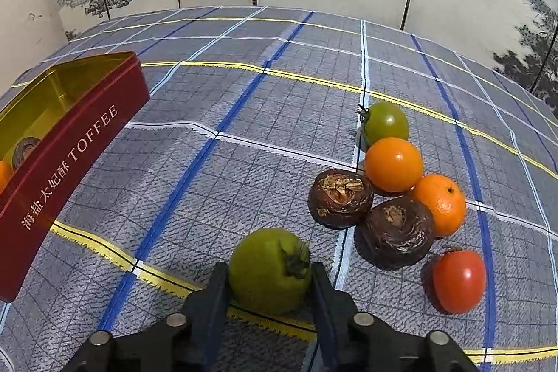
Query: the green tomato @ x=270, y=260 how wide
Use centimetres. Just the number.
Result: 3.4
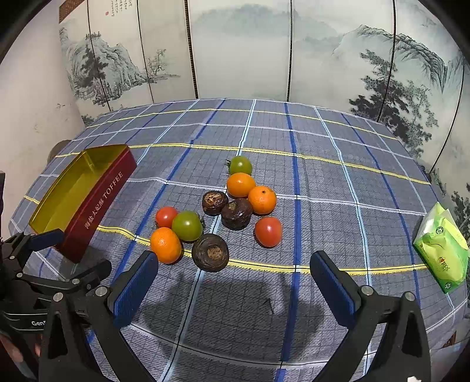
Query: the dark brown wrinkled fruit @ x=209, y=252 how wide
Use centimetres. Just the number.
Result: 3.9
